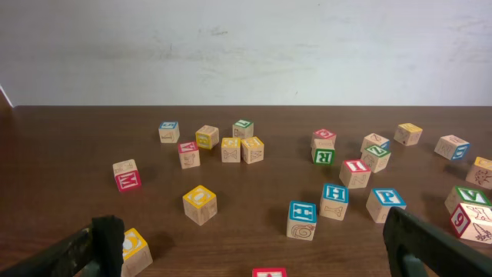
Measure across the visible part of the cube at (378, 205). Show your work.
Actual size ≈ 4.1 cm
Opposite edges: (369, 212), (397, 193)
Size in the image = √((397 - 369)² + (212 - 193)²) = 34 px
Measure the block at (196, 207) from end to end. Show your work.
Actual size ≈ 4.4 cm
Opposite edges: (186, 215), (214, 194)
Size in the image = √((214 - 186)² + (215 - 194)²) = 35 px
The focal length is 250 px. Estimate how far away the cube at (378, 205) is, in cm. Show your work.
Depth = focal length · actual size / size in the image = 250 · 4.1 / 34 = 30.1 cm
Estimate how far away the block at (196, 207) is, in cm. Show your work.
Depth = focal length · actual size / size in the image = 250 · 4.4 / 35 = 31.4 cm
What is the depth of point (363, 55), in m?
0.569
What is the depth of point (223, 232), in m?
0.295
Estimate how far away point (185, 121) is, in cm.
54.8
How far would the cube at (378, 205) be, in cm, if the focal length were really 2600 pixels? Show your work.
Depth = focal length · actual size / size in the image = 2600 · 4.1 / 34 = 313.5 cm
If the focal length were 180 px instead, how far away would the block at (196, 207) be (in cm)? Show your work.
Depth = focal length · actual size / size in the image = 180 · 4.4 / 35 = 22.6 cm
